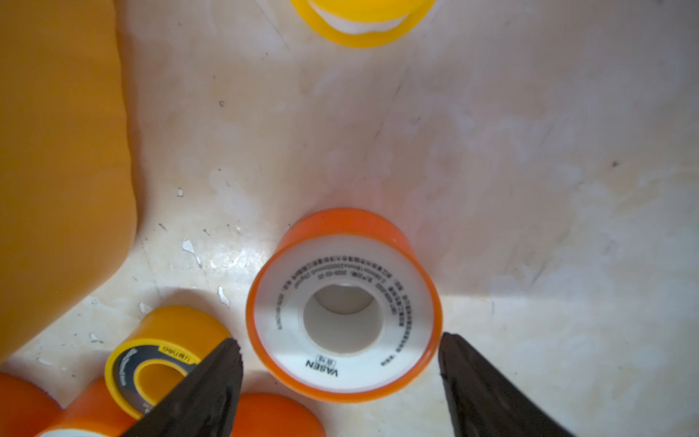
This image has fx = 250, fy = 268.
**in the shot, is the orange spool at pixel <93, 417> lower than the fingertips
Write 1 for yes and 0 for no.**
1

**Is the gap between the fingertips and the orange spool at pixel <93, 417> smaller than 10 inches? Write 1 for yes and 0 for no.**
1

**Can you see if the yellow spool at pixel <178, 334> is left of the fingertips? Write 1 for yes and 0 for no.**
1

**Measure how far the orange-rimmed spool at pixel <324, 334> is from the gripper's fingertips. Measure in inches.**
0.6

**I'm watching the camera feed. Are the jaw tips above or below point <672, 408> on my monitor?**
above

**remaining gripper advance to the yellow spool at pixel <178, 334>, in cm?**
1.3

